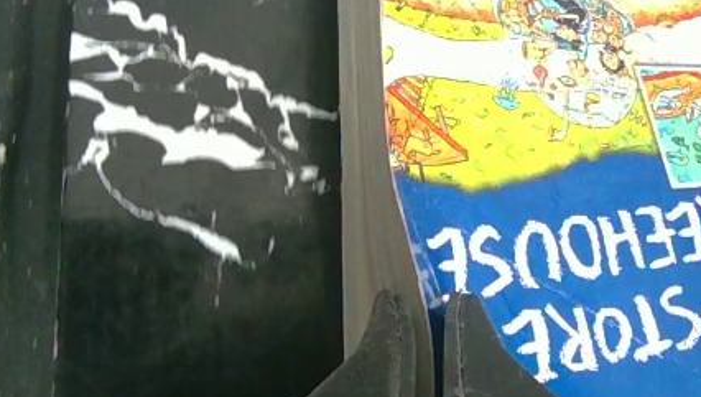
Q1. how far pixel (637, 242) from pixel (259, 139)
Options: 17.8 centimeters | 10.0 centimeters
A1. 10.0 centimeters

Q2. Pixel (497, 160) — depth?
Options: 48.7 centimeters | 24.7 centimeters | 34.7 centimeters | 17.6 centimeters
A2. 17.6 centimeters

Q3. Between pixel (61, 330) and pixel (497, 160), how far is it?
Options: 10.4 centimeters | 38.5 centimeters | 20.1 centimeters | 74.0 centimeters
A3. 10.4 centimeters

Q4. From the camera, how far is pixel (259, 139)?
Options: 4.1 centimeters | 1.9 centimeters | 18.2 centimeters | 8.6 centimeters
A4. 18.2 centimeters

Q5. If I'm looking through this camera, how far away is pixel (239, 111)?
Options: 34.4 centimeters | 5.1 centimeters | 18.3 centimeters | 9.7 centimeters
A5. 18.3 centimeters

